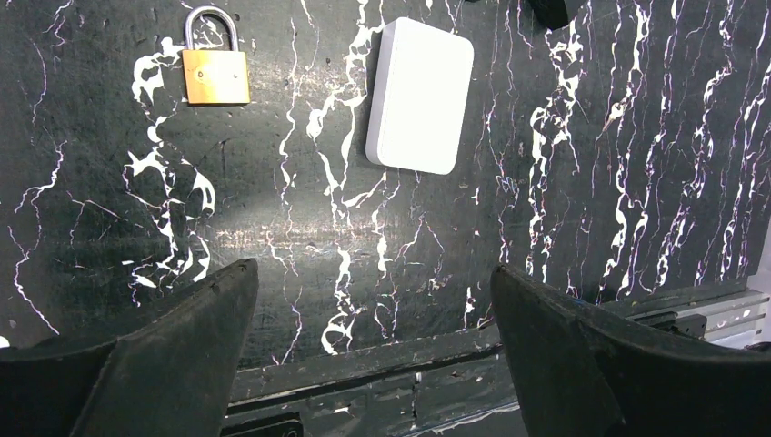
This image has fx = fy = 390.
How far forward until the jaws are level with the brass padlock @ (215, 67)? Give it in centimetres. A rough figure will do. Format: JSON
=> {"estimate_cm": 14}
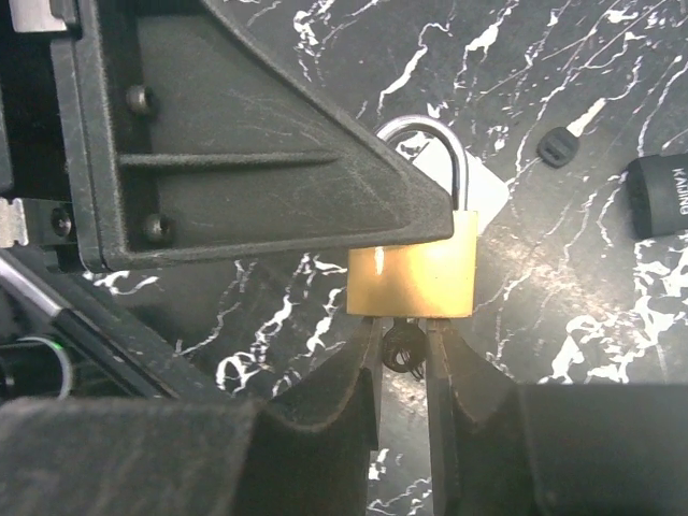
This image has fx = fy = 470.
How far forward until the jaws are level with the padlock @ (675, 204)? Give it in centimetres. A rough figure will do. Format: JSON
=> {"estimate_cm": 15}
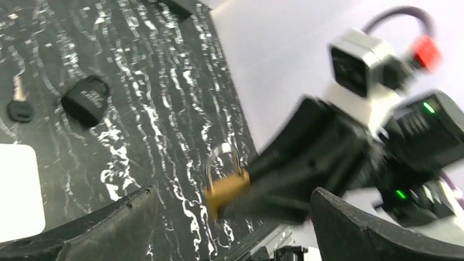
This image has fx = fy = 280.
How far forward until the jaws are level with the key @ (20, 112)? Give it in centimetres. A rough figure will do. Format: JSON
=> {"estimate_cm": 18}
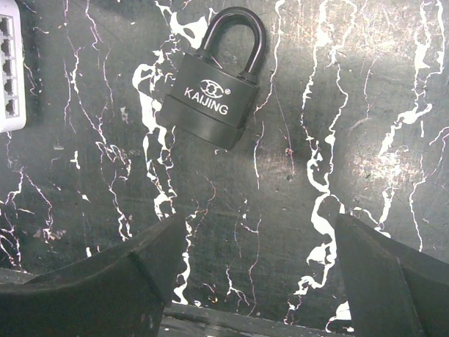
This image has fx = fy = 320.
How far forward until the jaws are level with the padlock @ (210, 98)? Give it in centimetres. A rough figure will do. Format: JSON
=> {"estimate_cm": 9}
